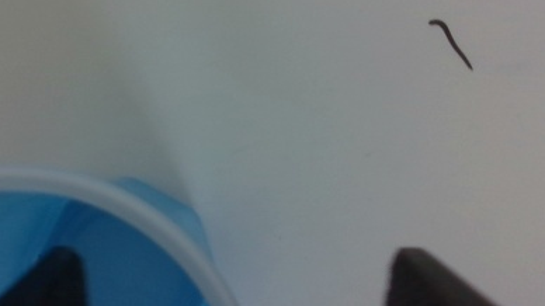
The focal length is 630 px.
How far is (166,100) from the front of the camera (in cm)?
17.6

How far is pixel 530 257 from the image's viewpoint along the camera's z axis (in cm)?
18.2

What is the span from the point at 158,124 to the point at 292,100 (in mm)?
38

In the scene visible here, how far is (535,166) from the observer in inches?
7.10

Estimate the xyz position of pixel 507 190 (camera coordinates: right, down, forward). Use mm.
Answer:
(63, 10, 181)

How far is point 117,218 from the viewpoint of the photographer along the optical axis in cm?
17.6

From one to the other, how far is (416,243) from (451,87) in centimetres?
4.4

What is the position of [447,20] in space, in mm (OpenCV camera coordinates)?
(47, -36, 177)

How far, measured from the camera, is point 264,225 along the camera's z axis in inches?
7.12

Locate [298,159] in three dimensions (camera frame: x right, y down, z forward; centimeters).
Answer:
(0.7, 0.2, 17.9)

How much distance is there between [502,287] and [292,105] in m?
0.075

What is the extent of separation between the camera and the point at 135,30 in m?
0.174

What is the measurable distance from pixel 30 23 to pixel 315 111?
84mm

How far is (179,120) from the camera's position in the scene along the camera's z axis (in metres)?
0.177

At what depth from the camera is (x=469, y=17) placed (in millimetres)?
177

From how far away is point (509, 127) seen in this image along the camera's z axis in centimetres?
17.9

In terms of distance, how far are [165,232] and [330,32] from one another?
71 millimetres

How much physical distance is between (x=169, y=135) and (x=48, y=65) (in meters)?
0.040
